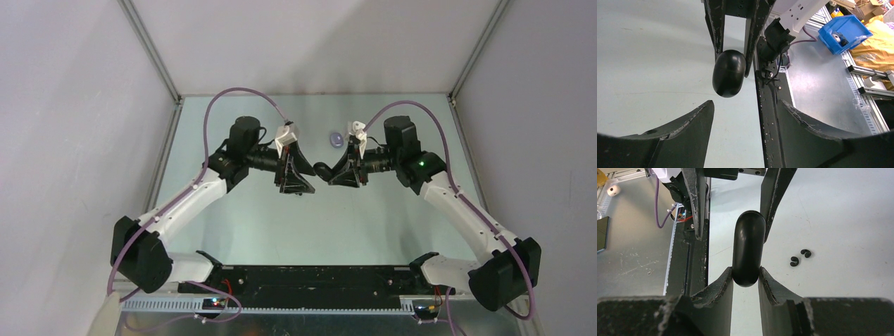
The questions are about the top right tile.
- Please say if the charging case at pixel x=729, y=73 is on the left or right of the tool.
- left
